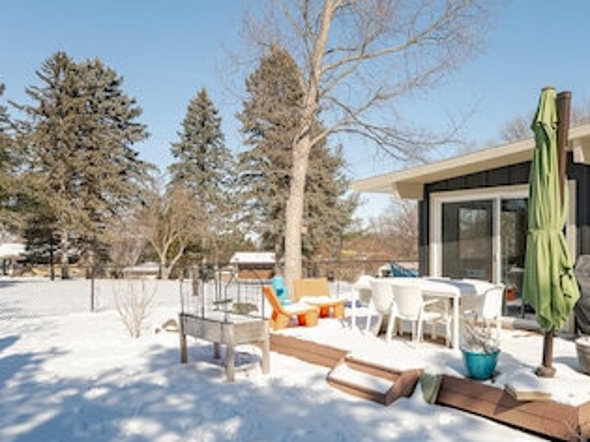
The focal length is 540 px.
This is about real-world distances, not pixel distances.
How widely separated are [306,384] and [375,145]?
309 inches

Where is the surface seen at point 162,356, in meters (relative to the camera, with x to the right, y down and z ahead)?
(-1.60, 1.67, 6.55)

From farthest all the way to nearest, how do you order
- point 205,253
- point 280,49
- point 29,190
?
point 205,253 > point 29,190 > point 280,49

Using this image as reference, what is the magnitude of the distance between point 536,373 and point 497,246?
3161mm

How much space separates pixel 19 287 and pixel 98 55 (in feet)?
44.4

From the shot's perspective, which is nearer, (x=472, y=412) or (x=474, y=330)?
(x=472, y=412)

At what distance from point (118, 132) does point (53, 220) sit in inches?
204

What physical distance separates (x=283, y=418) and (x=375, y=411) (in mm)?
766

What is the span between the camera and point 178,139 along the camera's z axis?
28649 mm

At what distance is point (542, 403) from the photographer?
3732mm

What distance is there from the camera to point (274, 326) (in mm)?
6995

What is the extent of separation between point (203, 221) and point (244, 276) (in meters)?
6.14

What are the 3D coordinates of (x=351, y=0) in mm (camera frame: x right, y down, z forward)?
(1264, -4779, 11866)

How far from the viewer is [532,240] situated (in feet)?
13.7

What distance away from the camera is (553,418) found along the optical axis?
142 inches

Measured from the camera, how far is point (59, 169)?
2509 centimetres

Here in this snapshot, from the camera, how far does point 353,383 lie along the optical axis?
488 centimetres

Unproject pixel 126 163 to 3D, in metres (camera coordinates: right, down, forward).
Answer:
(-8.06, -2.70, 26.55)

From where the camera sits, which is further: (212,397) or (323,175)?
(323,175)

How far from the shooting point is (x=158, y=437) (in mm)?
3926

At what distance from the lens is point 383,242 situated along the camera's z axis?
26422 millimetres

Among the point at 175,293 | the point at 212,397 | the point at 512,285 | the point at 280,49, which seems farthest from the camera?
the point at 175,293

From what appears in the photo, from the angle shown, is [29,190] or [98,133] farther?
[98,133]
